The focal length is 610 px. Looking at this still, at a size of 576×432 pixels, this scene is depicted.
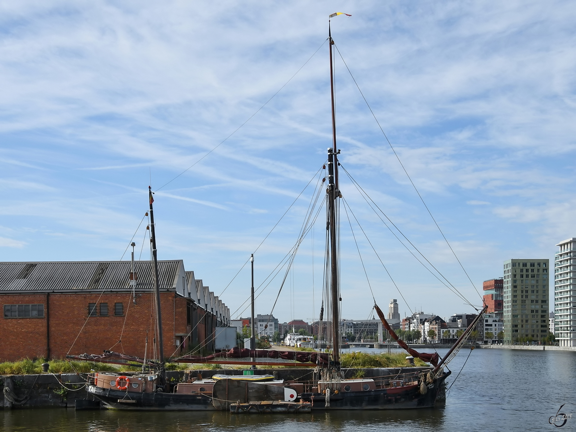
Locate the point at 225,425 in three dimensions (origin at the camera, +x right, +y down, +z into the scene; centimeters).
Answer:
(-326, 1089, 3173)

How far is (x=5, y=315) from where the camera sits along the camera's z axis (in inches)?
2003

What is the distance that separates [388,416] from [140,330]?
79.3 ft

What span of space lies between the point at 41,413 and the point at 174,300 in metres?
17.2

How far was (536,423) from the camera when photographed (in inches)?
1309

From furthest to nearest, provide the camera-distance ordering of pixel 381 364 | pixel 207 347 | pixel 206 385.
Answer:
pixel 207 347, pixel 381 364, pixel 206 385

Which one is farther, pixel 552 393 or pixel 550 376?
pixel 550 376

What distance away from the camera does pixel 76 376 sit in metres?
37.9

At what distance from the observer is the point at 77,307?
5112cm

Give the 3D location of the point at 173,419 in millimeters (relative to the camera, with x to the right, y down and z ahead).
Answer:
(-6305, 11196, 33625)

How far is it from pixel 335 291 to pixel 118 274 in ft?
75.3

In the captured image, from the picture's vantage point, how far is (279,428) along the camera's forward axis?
101 ft

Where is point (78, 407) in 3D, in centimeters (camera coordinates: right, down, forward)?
(-1260, 1150, 3672)

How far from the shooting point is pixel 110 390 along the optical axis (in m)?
36.0

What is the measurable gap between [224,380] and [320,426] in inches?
269

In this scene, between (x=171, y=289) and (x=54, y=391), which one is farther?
(x=171, y=289)

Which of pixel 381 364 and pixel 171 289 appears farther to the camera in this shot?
pixel 171 289

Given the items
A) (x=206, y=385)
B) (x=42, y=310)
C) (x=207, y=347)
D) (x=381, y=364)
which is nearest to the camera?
(x=206, y=385)

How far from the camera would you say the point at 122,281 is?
172ft

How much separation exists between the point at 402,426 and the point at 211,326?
50.1m

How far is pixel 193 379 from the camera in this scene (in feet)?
124

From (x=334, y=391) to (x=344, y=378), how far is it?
12.4 feet

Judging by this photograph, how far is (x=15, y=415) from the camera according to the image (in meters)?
34.9
